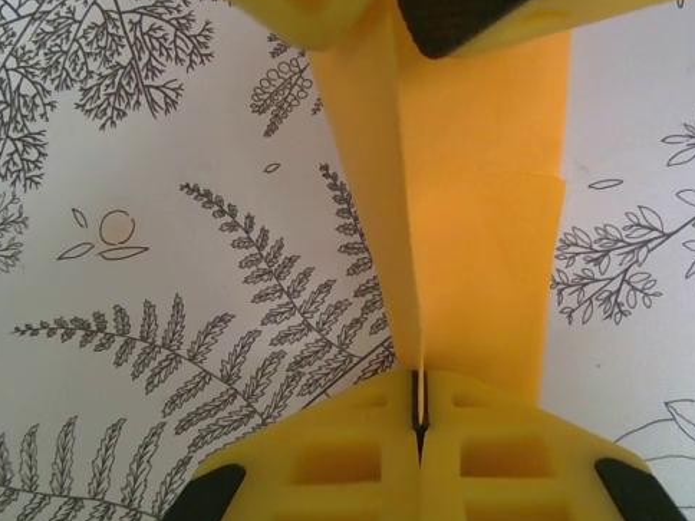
Q1. How far away along the pointing direction is the paper at (46,405) from the gripper fingertips? Use inches. Tell me briefly.
A1. 0.3 inches or so.

Q2. gripper axis vs the paper at (46,405): inside 1 inch?
A2. no

